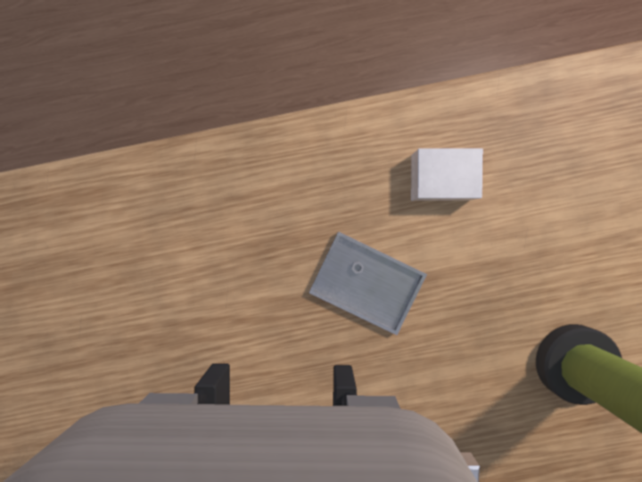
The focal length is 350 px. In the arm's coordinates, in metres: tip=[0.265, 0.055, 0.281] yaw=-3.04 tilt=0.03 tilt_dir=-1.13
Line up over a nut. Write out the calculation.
Nut: pixel (358, 271)
Where the gripper would land: (310, 283)
Gap right in the image ≈ 0.056 m
Gap up in the image ≈ 0.016 m
Image right, in the arm's axes = (cos(yaw), sin(yaw)) = (cos(-3.04), sin(-3.04)) = (-0.995, -0.101)
Image up, in the arm's axes = (-sin(yaw), cos(yaw)) = (0.101, -0.995)
Move = gap right × image right + gap up × image up = 0.056 × (-0.995, -0.101) + 0.016 × (0.101, -0.995) = (-0.054, -0.022) m
Target = tip + move = (0.265, 0.055) + (-0.054, -0.022) = (0.211, 0.033) m
Distance to move = √((-0.054)² + (-0.022)²) = 0.058 m
Lined up before the move (within 0.02 m)? 0.058 ≥ 0.02, so no
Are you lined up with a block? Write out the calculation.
Block: pixel (447, 174)
Where the gripper would land: (310, 283)
Gap right in the image ≈ 0.150 m
Gap up in the image ≈ 0.126 m
Image right, in the arm's axes = (cos(yaw), sin(yaw)) = (cos(-3.04), sin(-3.04)) = (-0.995, -0.101)
Image up, in the arm's axes = (-sin(yaw), cos(yaw)) = (0.101, -0.995)
Move = gap right × image right + gap up × image up = 0.150 × (-0.995, -0.101) + 0.126 × (0.101, -0.995) = (-0.137, -0.141) m
Target = tip + move = (0.265, 0.055) + (-0.137, -0.141) = (0.128, -0.086) m
Distance to move = √((-0.137)² + (-0.141)²) = 0.197 m
Lined up (within 0.02 m)? 0.197 ≥ 0.02, so no
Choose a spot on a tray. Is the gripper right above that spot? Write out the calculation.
Tray: pixel (369, 288)
Where the gripper would land: (310, 283)
Gap right in the image ≈ 0.070 m
Gap up in the image ≈ -0.005 m
Image right, in the arm's axes = (cos(yaw), sin(yaw)) = (cos(-3.04), sin(-3.04)) = (-0.995, -0.101)
Image up, in the arm's axes = (-sin(yaw), cos(yaw)) = (0.101, -0.995)
Move = gap right × image right + gap up × image up = 0.070 × (-0.995, -0.101) + (-0.005) × (0.101, -0.995) = (-0.070, -0.002) m
Target = tip + move = (0.265, 0.055) + (-0.070, -0.002) = (0.195, 0.053) m
Distance to move = √((-0.070)² + (-0.002)²) = 0.070 m
Lined up (within 0.02 m)? 0.070 ≥ 0.02, so no
